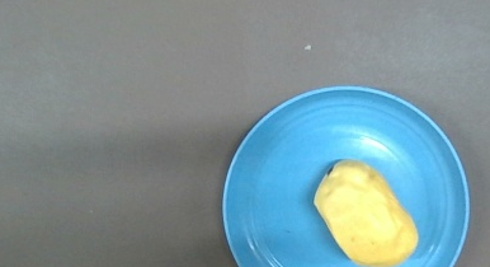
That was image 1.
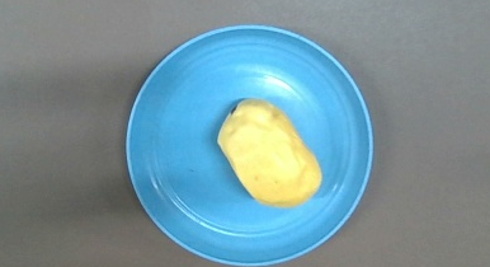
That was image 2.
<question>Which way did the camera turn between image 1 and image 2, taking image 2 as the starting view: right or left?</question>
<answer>Left.</answer>
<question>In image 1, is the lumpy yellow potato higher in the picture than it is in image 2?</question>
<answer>No.</answer>
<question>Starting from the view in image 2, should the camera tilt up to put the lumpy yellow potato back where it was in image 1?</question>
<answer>Yes.</answer>
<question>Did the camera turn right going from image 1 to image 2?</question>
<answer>Yes.</answer>
